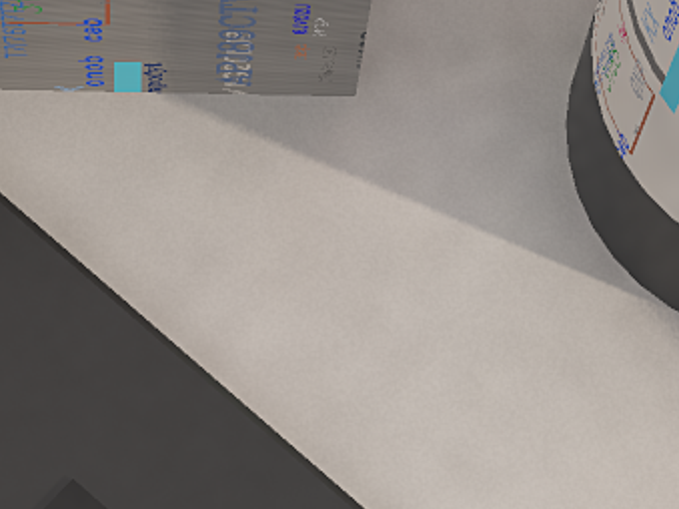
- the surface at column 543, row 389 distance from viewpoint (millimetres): 635
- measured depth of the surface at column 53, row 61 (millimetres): 635
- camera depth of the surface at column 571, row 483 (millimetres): 629
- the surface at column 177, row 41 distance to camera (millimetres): 625
